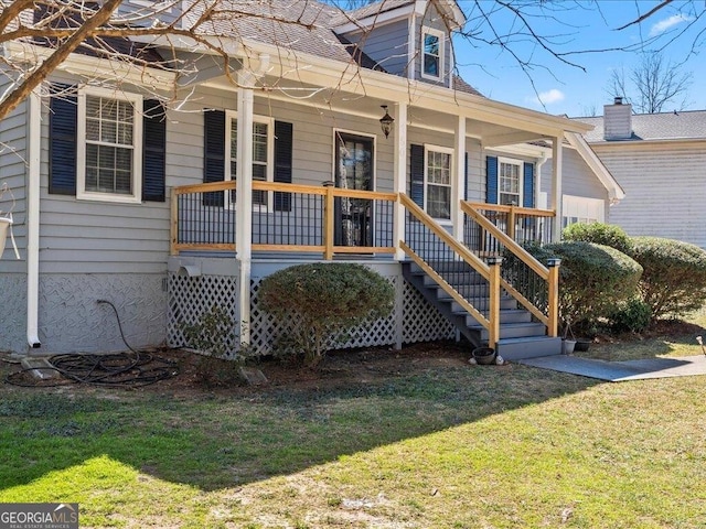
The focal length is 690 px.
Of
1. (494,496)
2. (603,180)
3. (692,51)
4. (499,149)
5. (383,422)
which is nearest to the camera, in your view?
(692,51)

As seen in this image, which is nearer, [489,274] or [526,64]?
[526,64]

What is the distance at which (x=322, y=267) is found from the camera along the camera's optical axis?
26.0 ft

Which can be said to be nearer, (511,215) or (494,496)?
(494,496)

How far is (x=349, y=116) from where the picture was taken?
1164cm

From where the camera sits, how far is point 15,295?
8.61 metres

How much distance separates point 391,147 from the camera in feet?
40.4

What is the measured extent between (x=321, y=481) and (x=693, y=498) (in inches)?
89.3

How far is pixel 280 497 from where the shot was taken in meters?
4.02

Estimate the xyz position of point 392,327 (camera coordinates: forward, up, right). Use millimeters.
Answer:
(9930, -913, 564)

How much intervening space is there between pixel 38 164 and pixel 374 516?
252 inches

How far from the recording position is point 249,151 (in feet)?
27.2

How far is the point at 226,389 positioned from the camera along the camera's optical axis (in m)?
7.16

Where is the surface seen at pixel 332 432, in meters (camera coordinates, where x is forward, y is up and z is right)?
(5.45, -1.33, -0.16)

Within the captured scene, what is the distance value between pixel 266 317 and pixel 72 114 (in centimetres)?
347

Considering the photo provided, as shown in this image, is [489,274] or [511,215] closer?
[489,274]

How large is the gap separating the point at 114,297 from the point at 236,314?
1893 millimetres

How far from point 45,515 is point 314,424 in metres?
2.42

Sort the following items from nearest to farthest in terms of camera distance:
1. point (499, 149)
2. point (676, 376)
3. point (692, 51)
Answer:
point (692, 51), point (676, 376), point (499, 149)

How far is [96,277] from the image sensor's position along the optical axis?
8.85m

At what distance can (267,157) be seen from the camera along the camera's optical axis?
34.3ft

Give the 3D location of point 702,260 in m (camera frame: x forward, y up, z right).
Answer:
(12.05, 0.07, 6.10)

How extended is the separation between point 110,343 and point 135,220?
5.36ft
